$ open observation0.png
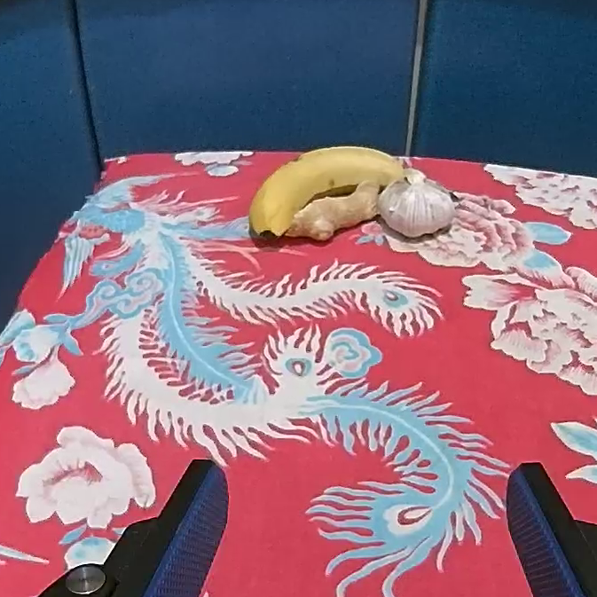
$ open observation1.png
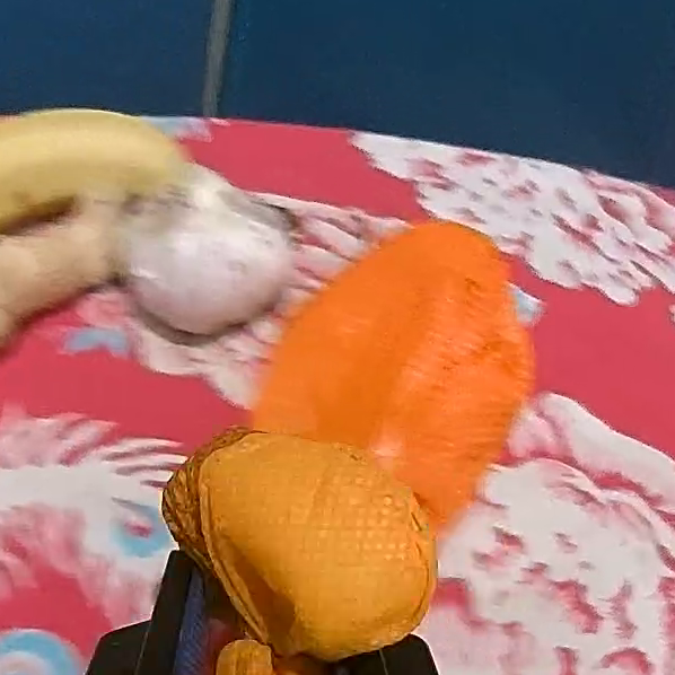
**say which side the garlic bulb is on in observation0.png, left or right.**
Right.

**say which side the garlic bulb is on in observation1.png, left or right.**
Left.

